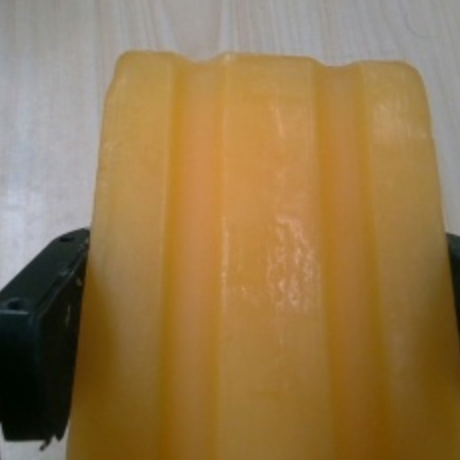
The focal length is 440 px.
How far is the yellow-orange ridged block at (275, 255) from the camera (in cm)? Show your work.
Physical size ≈ 6.4 cm
Opposite edges: (90, 255), (444, 255)
Size in pixels = 444 − 90 = 354 px
Distance from the camera = focal length × physical size / size in pixels = 440 × 6.4 / 354 = 8.0 cm
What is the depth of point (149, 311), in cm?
7.6
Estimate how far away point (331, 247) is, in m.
0.079
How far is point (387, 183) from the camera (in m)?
0.081
